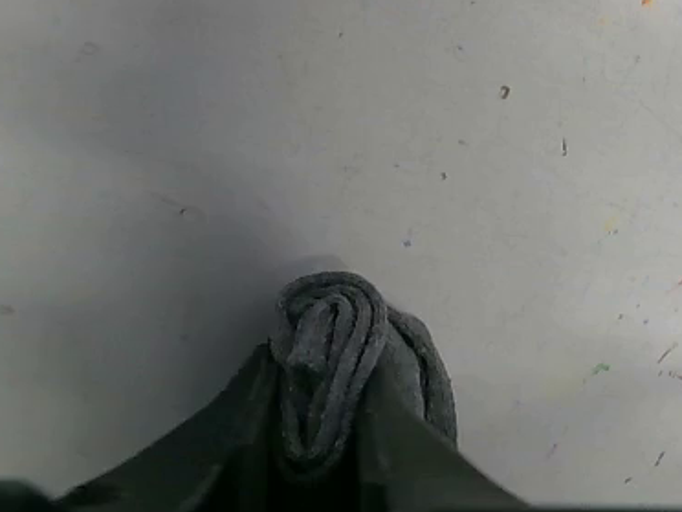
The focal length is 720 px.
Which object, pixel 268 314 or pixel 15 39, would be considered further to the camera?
pixel 268 314

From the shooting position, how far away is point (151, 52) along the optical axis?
0.123m

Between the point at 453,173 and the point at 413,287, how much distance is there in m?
0.029

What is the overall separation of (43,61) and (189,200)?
3.5 centimetres

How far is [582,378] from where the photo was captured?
0.217 m

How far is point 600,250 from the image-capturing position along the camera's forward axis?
7.75 inches

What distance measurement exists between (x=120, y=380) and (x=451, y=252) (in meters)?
0.081

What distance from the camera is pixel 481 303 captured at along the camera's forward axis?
0.604 ft

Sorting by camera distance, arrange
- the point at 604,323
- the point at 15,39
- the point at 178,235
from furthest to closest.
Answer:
the point at 604,323 > the point at 178,235 > the point at 15,39

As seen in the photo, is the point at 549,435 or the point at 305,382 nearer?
the point at 305,382

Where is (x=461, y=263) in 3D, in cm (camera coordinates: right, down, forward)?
(2.9, 0.2, 17.5)

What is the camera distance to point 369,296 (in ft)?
0.486

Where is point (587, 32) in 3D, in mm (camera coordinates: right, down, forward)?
(56, -51, 163)

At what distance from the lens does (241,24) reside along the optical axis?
128mm

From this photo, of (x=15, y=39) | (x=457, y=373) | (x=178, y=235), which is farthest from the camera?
(x=457, y=373)

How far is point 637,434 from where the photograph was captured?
0.245 meters

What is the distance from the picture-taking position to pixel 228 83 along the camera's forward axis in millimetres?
131

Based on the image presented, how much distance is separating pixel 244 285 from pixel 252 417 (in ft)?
0.167

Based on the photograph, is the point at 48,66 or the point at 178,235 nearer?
the point at 48,66

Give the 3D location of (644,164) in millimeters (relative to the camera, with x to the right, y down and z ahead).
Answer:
(81, -24, 191)

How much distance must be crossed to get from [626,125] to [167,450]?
14.3cm

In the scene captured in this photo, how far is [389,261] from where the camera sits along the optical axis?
0.541 ft

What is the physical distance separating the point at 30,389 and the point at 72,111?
5.4 cm
